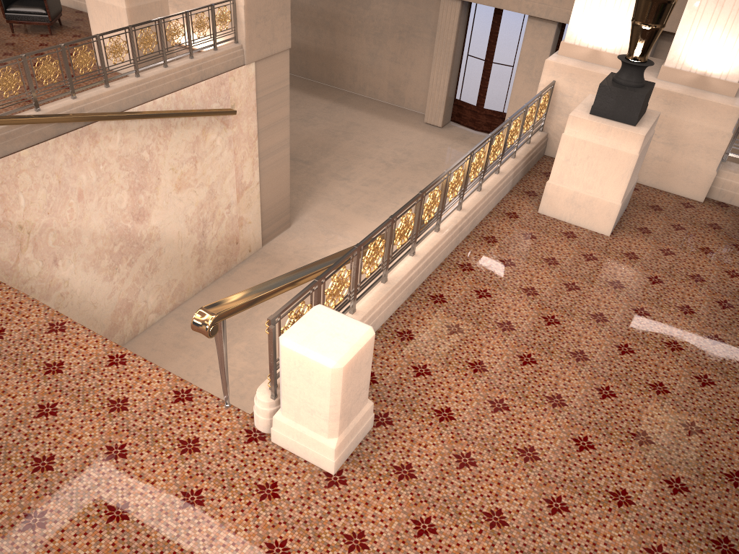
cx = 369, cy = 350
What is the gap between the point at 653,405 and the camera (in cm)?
426

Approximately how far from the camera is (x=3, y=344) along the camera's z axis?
420cm

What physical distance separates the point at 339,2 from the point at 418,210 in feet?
42.0

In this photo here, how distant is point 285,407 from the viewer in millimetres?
3527

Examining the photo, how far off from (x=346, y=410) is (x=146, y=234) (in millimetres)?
5742

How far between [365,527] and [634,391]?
2.17 meters

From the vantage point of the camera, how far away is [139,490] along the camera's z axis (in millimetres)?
3442

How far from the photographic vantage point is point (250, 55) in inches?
336

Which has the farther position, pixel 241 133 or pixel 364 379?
pixel 241 133

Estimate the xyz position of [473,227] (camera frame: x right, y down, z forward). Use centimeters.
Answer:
(95, -111, 578)

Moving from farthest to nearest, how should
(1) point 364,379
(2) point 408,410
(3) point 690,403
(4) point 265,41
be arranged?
(4) point 265,41 → (3) point 690,403 → (2) point 408,410 → (1) point 364,379

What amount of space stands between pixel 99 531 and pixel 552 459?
8.40 feet

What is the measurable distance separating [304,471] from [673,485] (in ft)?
7.13

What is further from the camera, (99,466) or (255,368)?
(255,368)

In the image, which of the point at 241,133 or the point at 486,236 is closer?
the point at 486,236

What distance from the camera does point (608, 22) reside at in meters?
6.37

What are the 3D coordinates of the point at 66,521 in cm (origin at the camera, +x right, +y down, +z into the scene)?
(-156, 88, 327)

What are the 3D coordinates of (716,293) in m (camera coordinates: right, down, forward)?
(2.90, -0.47, 5.31)

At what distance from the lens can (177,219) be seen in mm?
8549

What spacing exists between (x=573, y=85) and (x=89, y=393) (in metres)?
5.56

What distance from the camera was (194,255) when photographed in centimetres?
917

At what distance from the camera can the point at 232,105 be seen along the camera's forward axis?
28.3ft

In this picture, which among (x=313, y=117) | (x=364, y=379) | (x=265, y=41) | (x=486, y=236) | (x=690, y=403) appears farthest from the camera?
(x=313, y=117)
